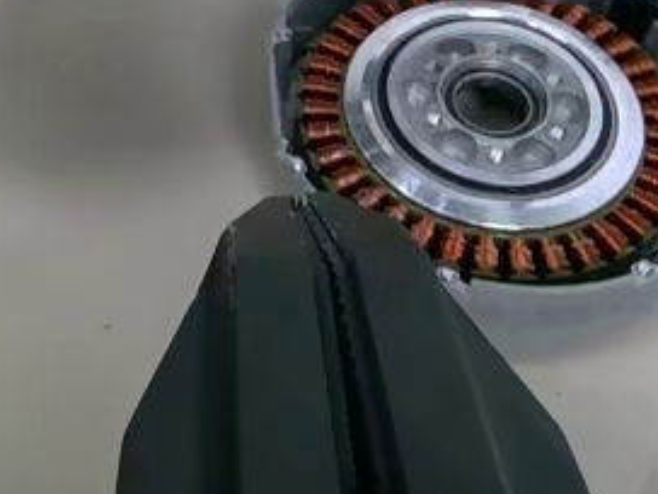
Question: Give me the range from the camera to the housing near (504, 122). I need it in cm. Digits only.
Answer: 19.3

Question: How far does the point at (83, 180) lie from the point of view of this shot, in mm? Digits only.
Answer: 198

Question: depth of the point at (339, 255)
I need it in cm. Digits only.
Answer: 8.0

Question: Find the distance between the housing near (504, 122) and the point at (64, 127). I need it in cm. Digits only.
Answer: 9.3

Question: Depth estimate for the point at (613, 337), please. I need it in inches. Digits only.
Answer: 7.5

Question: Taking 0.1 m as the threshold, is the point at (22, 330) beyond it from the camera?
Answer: yes

